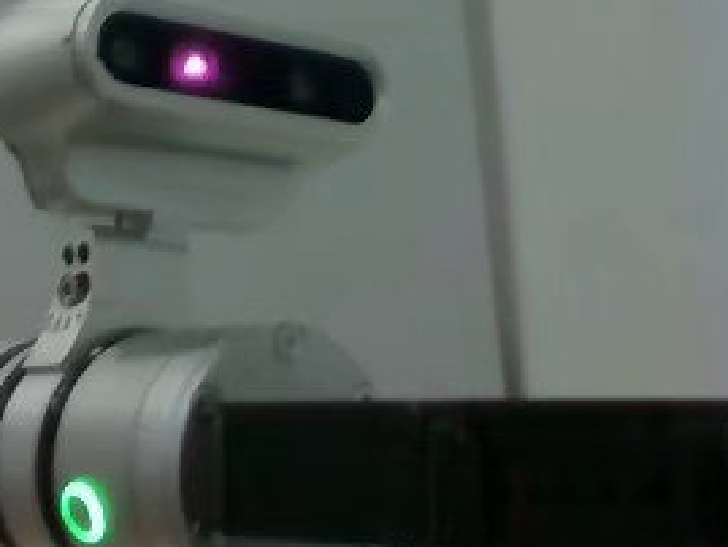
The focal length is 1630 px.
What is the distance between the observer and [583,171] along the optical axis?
42.12 inches

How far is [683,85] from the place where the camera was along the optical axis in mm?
896

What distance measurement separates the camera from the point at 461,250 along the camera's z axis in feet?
4.246

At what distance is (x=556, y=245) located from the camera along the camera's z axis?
1.148m

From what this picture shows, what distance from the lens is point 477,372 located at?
4.339ft

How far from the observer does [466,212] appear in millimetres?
1287

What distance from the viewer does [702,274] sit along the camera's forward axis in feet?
2.995

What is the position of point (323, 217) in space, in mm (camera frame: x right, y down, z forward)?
(-32, -43, 1277)

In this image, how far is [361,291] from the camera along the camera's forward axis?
51.00 inches

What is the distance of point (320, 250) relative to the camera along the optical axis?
1.283 metres
